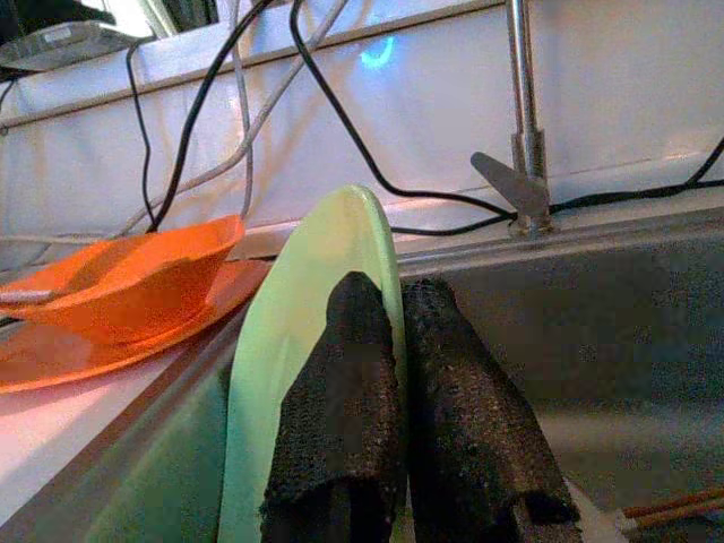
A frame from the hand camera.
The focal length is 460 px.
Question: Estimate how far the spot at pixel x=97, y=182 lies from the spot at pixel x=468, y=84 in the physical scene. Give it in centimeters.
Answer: Roughly 41.6 centimeters.

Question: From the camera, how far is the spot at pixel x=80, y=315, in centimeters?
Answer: About 28.7 centimeters.

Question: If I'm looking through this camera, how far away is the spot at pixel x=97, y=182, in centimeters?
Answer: 51.2 centimeters from the camera.

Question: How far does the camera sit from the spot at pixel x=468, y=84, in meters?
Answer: 0.424 meters, roughly.

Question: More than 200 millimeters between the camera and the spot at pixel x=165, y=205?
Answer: Yes

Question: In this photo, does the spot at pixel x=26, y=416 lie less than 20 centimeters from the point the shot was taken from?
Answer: No

